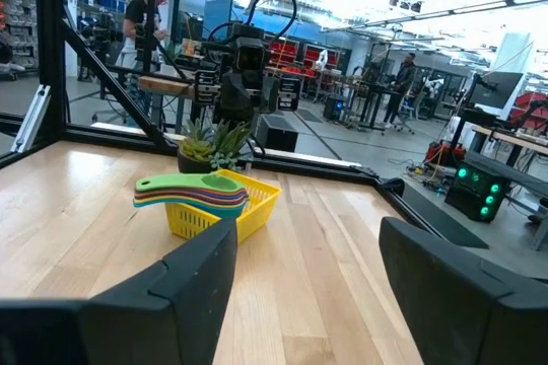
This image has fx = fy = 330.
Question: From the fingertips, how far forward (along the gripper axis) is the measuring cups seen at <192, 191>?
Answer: 27.8 centimeters

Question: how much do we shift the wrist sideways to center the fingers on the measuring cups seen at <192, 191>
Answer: left: 11.9 centimeters

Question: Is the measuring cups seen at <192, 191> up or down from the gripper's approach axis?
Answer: down

